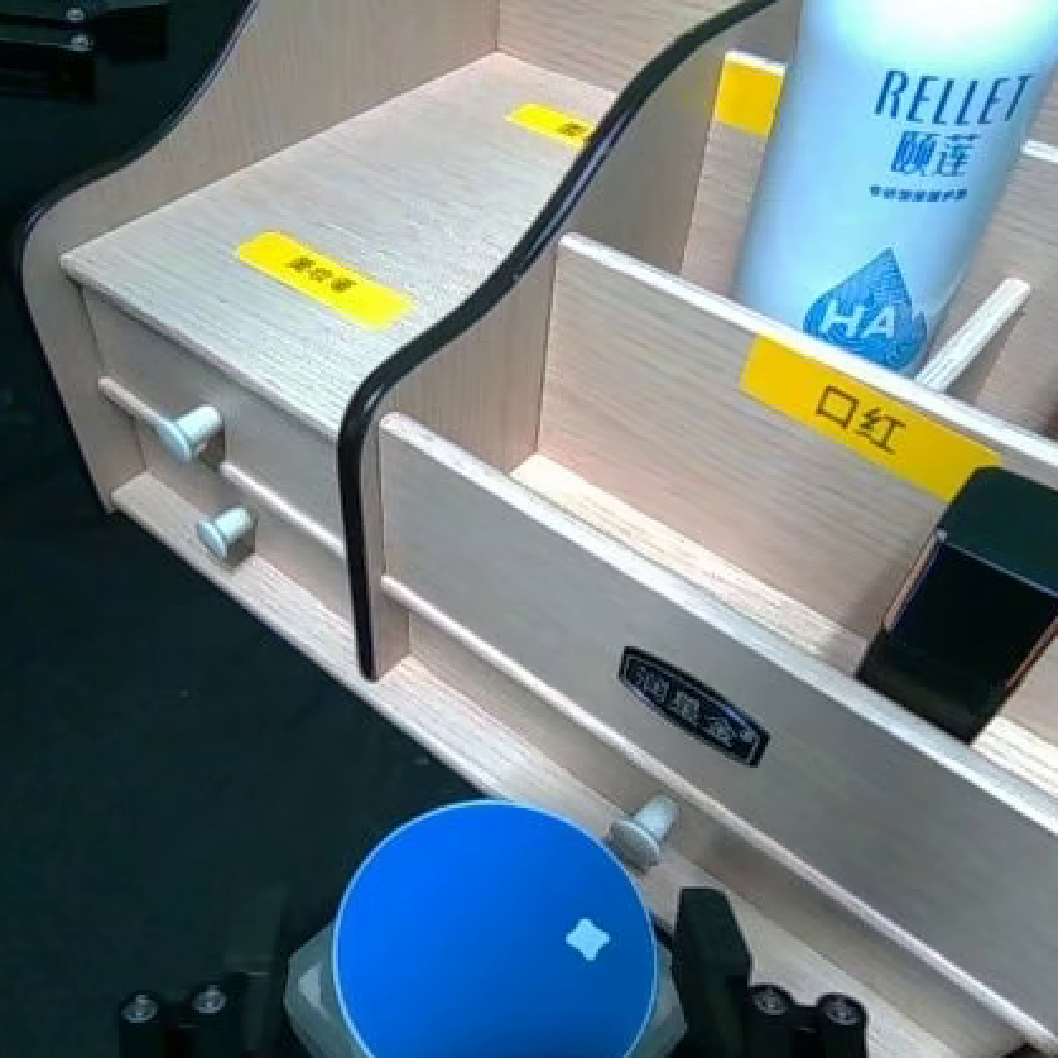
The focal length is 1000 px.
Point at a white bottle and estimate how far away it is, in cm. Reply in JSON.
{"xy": [897, 165], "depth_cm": 16.9}
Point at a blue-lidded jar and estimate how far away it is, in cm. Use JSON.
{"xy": [493, 950], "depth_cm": 16.4}
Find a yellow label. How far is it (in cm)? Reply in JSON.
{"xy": [872, 420], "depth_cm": 18.5}
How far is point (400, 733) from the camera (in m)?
0.253
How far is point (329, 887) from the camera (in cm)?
22.8
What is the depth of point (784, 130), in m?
0.184
